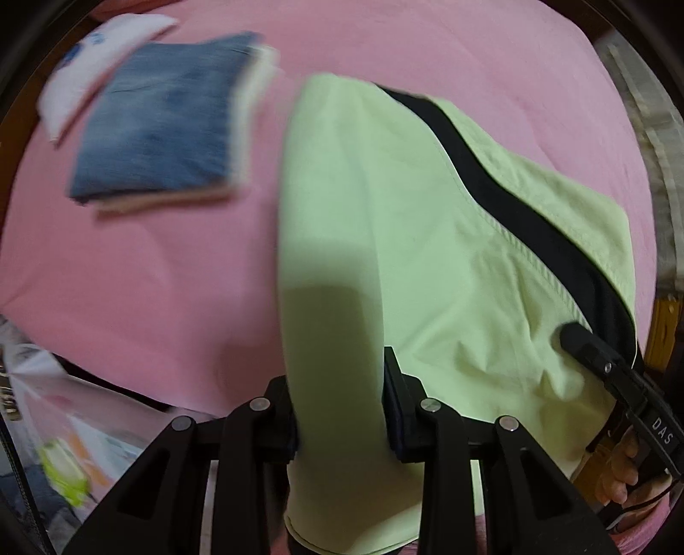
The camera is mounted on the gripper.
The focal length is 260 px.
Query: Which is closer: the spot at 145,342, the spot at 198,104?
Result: spot at 198,104
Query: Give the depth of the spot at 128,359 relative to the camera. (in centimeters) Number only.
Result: 32.0
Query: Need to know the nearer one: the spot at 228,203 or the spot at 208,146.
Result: spot at 208,146
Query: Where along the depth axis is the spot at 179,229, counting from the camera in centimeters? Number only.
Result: 33.4
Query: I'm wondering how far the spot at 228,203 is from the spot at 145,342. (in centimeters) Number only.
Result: 25.4
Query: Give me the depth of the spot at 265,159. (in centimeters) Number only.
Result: 32.3
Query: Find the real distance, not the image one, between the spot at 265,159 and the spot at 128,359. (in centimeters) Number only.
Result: 38.0
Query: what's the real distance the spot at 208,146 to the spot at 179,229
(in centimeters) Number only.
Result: 14.3
